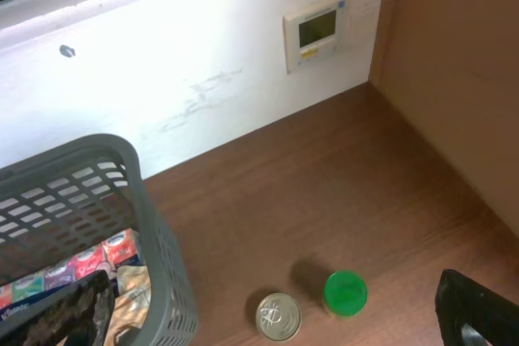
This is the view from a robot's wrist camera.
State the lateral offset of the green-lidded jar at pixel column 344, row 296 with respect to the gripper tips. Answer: right: 4.0 inches
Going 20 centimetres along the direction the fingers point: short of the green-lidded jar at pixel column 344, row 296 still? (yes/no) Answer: yes
